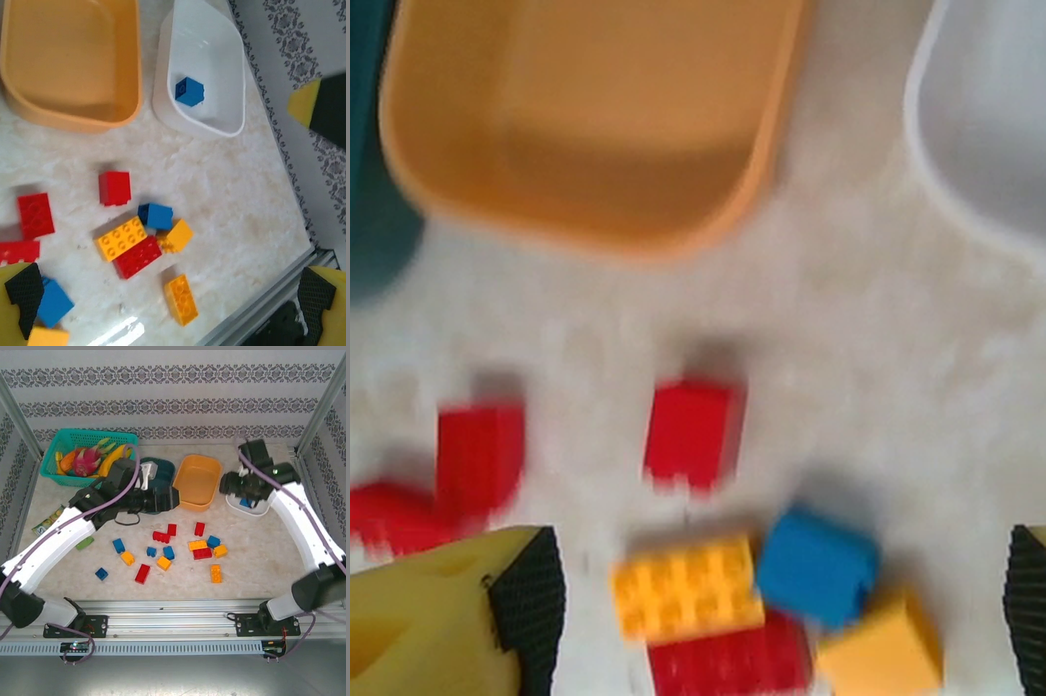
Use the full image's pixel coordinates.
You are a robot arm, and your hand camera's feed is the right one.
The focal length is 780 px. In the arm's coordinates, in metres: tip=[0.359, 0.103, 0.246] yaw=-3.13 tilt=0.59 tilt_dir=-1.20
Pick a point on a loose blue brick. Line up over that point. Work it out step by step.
Loose blue brick: pixel (814, 563)
Spot straight below the gripper: (911, 408)
Error right in the picture ≈ -0.036 m
Error up in the picture ≈ -0.057 m
Picture right, in the arm's axes = (cos(yaw), sin(yaw)) = (cos(-3.13), sin(-3.13)) = (-1.000, -0.012)
Picture up, in the arm's axes = (-sin(yaw), cos(yaw)) = (0.012, -1.000)
Move = error right × picture right + error up × picture up = -0.036 × (-1.000, -0.012) + (-0.057) × (0.012, -1.000) = (0.035, 0.057) m
New position = tip + move = (0.359, 0.103) + (0.035, 0.057) = (0.394, 0.160) m
Distance to move = √(0.035² + 0.057²) = 0.067 m
Lined up to begin with (within 0.02 m)? 0.067 ≥ 0.02, so no
